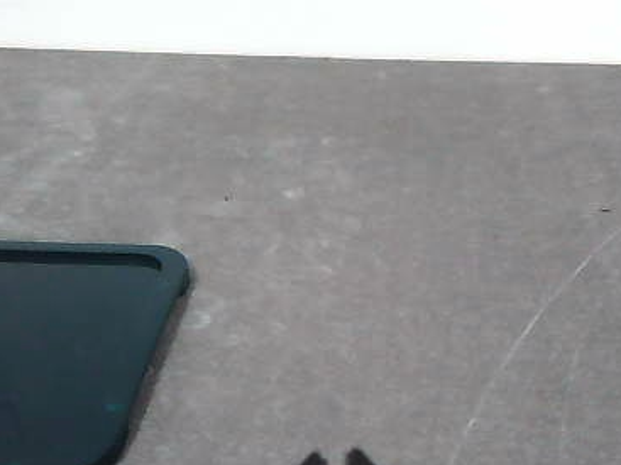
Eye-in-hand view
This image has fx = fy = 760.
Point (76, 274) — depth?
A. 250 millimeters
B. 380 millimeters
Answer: B.
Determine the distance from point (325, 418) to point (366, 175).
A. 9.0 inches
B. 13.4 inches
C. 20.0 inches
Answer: A.
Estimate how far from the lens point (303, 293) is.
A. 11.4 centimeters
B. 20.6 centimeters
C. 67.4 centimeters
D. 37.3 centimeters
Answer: D.
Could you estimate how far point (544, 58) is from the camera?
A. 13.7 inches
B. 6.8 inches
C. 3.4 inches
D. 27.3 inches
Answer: D.
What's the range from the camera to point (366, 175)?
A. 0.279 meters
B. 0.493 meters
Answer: B.
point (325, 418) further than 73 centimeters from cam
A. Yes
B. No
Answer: B.
